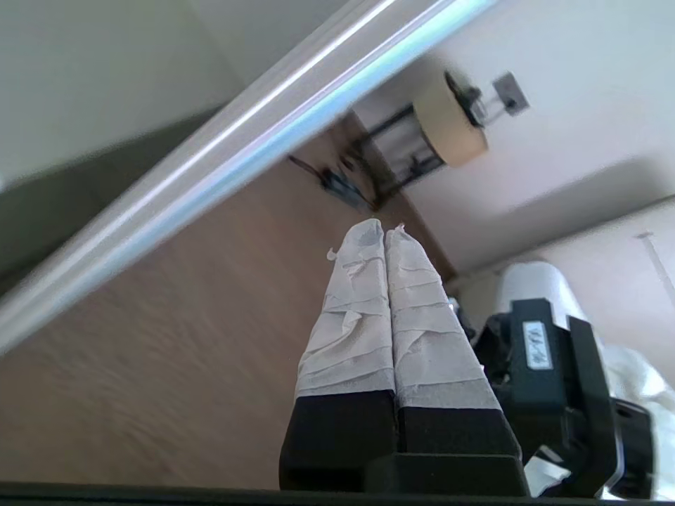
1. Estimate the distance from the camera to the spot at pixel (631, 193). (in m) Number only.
1.96
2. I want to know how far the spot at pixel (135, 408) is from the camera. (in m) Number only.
0.96
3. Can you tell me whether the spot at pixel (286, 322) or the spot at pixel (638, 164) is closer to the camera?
spot at pixel (286, 322)
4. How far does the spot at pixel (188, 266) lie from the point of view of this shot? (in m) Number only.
1.26
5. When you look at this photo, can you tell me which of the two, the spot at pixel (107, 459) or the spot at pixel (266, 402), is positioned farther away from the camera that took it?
spot at pixel (266, 402)
